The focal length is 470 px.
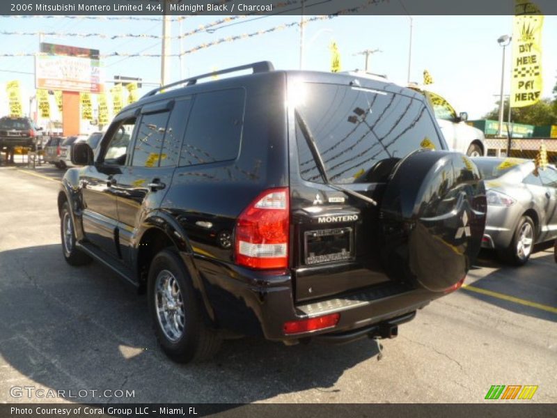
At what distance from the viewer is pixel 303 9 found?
1734cm

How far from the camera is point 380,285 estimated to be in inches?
115

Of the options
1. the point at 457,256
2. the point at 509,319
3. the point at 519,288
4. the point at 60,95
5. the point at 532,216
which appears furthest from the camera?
the point at 60,95

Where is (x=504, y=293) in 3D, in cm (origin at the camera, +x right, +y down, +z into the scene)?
(243, 91, 502)

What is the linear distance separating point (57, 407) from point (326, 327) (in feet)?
5.44

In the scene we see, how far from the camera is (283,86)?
2.71 metres

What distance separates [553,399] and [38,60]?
154 ft

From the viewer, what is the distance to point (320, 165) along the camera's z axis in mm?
2697

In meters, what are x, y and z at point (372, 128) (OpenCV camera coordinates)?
(0.62, -0.53, 3.06)

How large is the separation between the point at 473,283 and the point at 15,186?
1408 centimetres

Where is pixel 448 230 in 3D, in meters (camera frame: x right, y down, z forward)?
(1.02, 0.13, 2.81)

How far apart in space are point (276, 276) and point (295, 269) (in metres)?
0.12

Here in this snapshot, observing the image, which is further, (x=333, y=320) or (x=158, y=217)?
(x=158, y=217)

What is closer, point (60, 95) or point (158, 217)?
point (158, 217)

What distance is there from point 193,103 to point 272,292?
1.61 metres

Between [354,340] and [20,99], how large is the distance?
122 ft

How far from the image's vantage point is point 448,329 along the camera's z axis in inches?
157

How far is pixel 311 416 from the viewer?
2.67 metres

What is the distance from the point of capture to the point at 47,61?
41656 millimetres

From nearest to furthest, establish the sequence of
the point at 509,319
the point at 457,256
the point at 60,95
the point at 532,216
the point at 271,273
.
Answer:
the point at 271,273 < the point at 457,256 < the point at 509,319 < the point at 532,216 < the point at 60,95

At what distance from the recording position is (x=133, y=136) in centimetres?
412

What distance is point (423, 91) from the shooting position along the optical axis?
9102 mm

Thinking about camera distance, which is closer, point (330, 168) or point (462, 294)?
point (330, 168)
